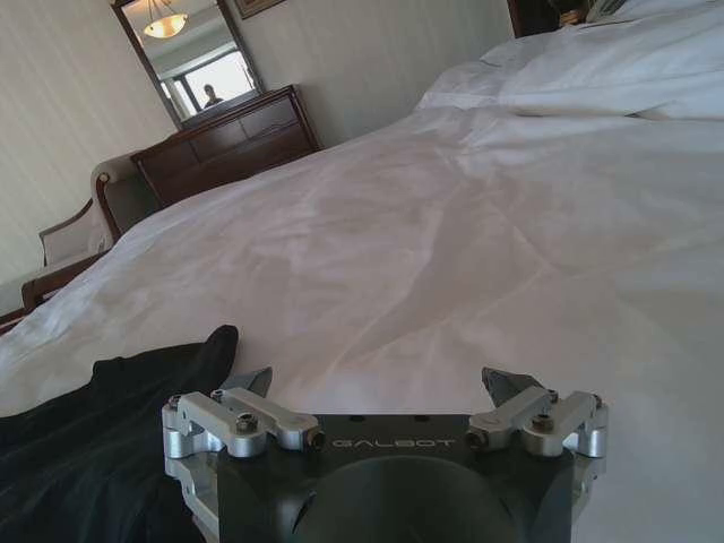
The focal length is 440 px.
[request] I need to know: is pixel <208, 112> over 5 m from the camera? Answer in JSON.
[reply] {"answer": false}
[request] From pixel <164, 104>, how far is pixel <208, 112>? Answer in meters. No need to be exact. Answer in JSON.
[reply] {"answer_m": 0.3}
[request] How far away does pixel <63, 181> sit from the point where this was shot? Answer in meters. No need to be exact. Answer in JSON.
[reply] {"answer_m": 3.3}
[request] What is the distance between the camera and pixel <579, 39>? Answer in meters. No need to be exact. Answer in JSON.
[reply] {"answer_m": 0.7}
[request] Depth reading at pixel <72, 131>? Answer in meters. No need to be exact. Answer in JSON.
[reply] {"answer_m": 3.2}
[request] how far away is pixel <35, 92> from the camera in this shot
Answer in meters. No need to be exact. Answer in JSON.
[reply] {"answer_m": 3.1}
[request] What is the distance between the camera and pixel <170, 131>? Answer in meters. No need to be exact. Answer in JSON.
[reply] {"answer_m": 3.2}
